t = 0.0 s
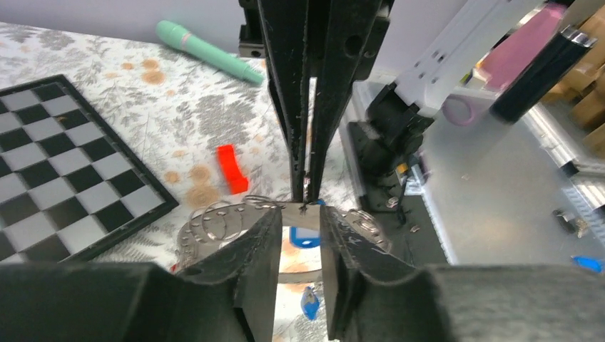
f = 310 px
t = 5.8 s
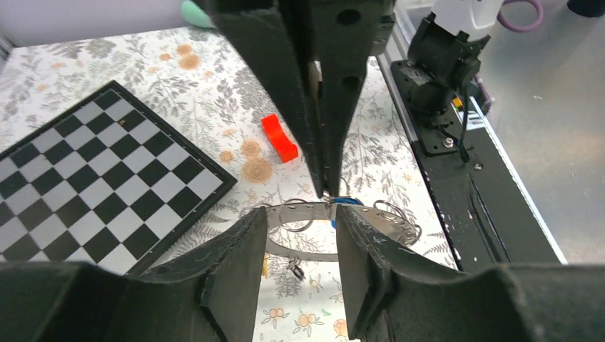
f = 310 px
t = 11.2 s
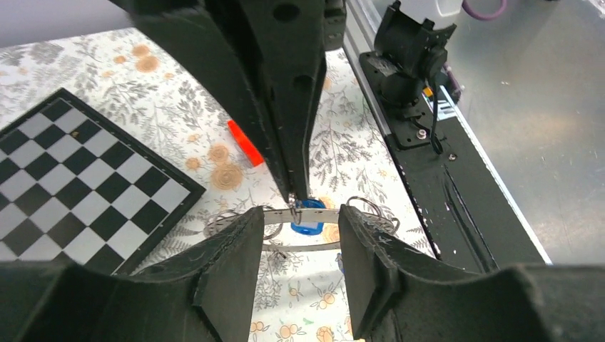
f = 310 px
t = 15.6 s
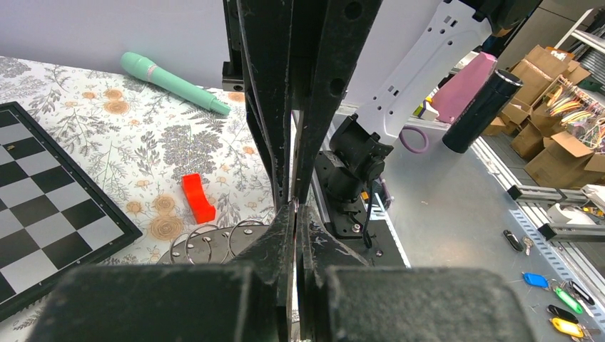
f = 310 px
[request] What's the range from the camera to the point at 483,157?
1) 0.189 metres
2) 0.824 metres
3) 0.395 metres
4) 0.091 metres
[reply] 2
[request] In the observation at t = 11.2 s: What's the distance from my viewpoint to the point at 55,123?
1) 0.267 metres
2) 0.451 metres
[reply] 2
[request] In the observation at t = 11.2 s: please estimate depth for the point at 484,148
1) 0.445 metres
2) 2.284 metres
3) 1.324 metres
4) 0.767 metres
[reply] 1
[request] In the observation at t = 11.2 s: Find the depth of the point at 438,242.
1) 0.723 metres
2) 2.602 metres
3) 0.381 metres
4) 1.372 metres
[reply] 3
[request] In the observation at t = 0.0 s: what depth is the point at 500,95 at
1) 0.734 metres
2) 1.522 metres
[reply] 1
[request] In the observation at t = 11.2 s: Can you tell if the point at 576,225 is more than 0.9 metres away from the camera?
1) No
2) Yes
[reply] 1
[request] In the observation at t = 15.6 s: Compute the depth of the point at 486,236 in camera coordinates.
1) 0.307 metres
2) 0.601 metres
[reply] 2
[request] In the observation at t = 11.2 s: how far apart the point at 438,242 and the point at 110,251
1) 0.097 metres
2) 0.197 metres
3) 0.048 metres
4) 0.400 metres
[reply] 4
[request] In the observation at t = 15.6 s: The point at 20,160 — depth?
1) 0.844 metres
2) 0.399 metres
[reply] 2
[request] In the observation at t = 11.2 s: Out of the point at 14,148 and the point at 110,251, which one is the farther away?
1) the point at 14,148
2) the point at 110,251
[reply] 1
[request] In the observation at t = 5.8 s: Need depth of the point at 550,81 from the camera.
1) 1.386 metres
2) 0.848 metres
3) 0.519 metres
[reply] 3
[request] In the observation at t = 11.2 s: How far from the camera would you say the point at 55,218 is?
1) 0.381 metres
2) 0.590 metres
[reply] 1
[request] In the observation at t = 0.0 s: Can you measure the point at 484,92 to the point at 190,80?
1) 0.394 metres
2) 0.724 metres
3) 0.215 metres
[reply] 2
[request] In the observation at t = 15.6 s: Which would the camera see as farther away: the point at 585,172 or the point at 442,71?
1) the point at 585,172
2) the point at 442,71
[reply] 1
